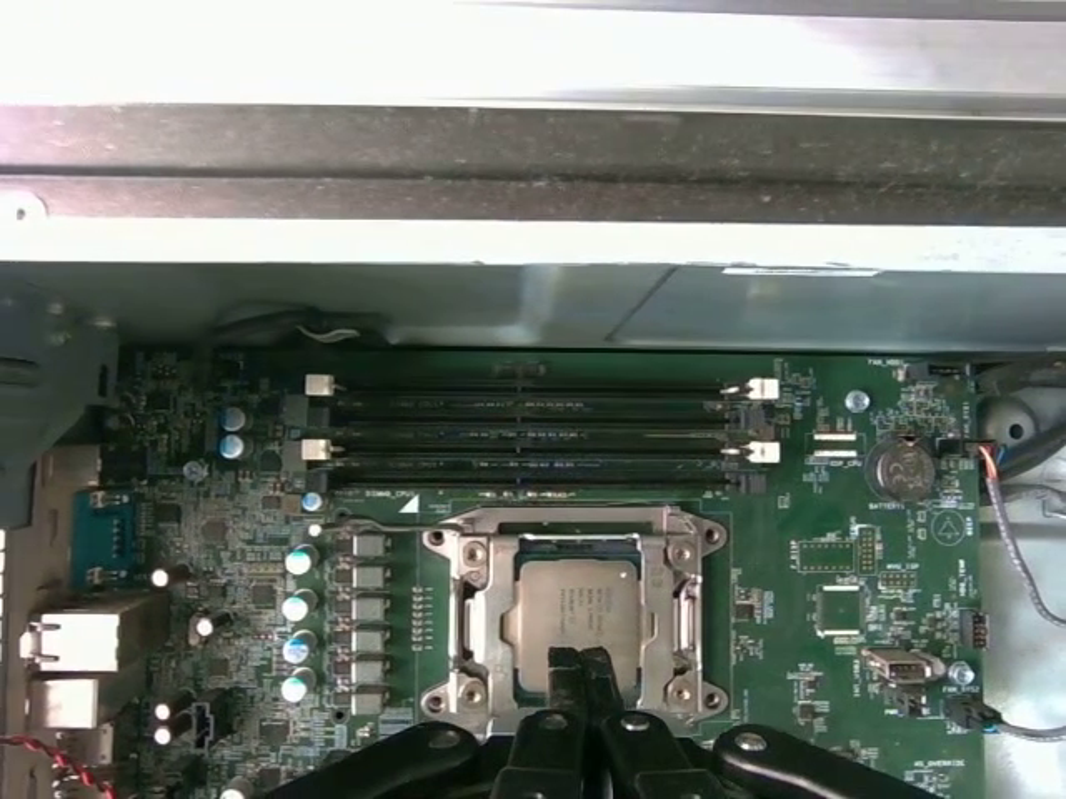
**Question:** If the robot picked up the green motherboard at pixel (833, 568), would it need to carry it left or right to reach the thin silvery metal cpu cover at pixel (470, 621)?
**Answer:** left

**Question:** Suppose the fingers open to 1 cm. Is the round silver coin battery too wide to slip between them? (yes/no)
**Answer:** yes

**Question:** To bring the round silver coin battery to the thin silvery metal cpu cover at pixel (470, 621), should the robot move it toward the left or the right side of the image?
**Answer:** left

